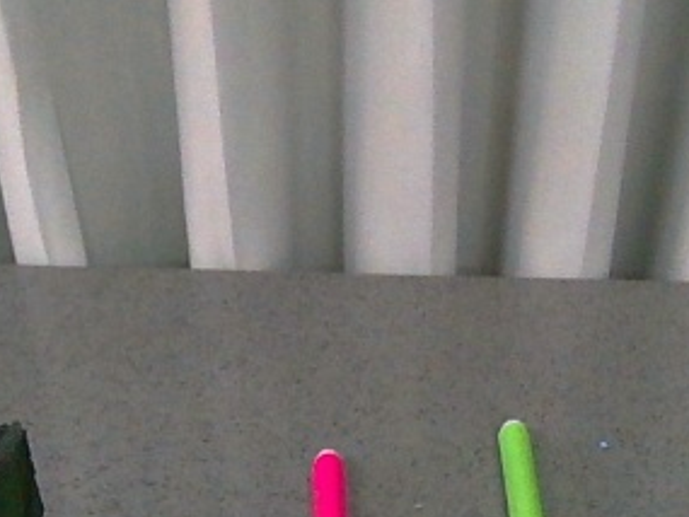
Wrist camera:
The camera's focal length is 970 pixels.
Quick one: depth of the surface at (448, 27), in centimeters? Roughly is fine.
58
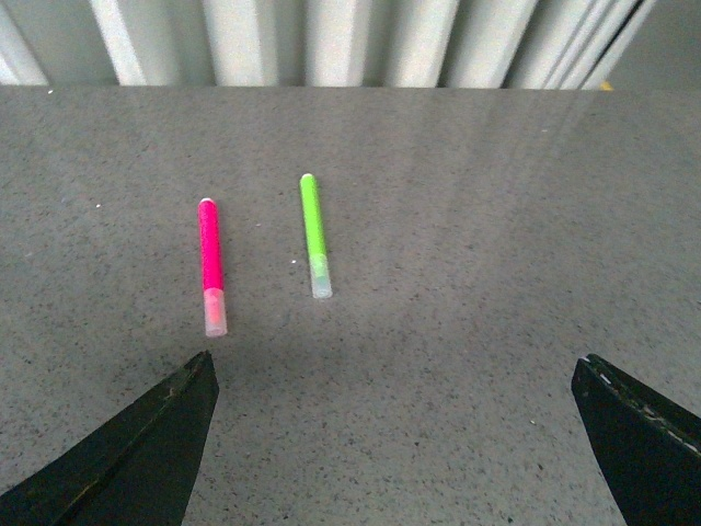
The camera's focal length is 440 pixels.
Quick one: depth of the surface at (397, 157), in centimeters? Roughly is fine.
47
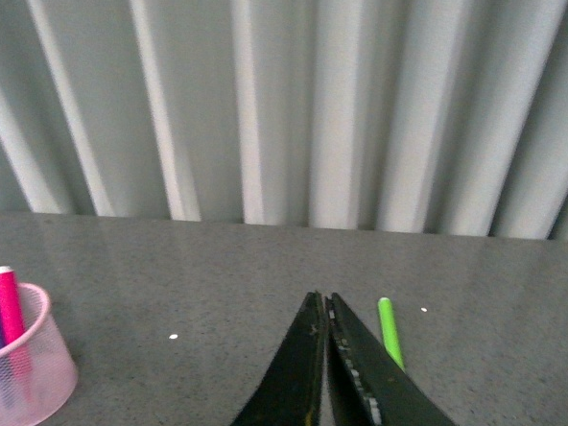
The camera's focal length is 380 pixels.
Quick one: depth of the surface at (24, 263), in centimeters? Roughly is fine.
54
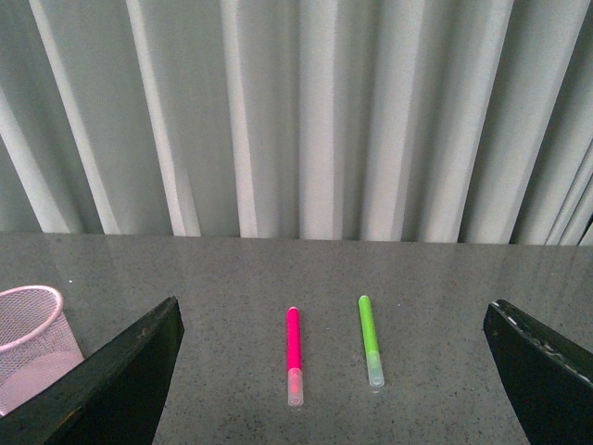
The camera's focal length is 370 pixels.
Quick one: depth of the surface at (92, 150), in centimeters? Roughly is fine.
59
